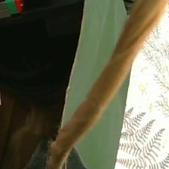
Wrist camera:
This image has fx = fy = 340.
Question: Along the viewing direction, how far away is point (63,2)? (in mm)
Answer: approx. 160mm

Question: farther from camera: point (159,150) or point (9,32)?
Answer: point (159,150)

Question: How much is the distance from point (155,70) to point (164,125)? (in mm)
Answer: approx. 83mm

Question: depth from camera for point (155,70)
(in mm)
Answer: approx. 516mm

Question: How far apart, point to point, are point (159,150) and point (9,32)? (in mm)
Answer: approx. 299mm

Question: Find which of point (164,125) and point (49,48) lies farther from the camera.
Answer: point (164,125)

